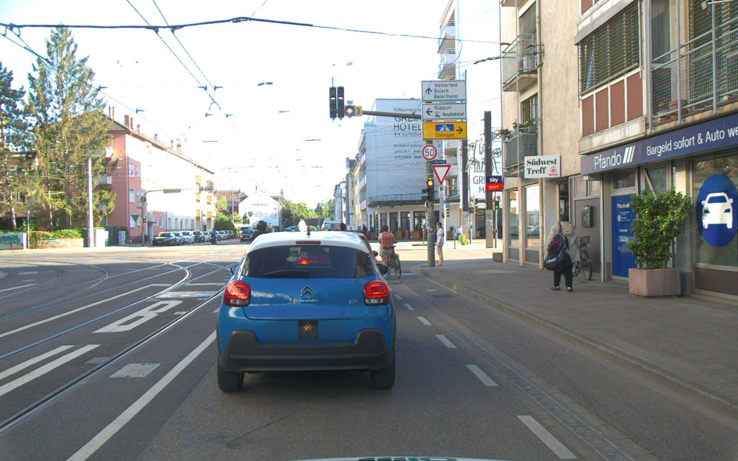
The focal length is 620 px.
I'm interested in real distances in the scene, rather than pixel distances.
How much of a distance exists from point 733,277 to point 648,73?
12.8 feet

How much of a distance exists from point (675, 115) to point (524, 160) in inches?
324

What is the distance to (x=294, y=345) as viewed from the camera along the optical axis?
213 inches

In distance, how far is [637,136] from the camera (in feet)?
39.8

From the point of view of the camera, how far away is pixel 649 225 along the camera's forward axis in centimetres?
1151

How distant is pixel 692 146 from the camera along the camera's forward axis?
34.6 ft

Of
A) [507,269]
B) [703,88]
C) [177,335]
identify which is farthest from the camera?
[507,269]

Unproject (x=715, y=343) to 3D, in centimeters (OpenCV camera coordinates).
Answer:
(400, 131, 731)

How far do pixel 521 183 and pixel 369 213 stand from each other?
5315cm

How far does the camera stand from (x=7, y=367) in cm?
701

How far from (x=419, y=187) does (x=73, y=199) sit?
123ft

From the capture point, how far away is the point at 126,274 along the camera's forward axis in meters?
21.3

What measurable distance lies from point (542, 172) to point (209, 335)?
38.4 ft

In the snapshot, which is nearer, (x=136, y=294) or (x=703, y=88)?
(x=703, y=88)

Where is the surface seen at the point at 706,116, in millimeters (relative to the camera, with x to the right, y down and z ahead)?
(5349, -1699, 10023)

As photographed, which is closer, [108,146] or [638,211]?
[638,211]

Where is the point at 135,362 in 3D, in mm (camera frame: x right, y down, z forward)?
(-2758, 1492, 7159)

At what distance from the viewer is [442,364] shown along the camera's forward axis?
7141 millimetres

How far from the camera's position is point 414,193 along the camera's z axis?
74.4 m

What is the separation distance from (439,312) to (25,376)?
7.15 metres

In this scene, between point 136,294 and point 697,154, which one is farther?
point 136,294

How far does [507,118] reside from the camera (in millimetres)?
22778

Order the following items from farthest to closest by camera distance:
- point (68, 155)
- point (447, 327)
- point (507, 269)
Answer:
1. point (68, 155)
2. point (507, 269)
3. point (447, 327)
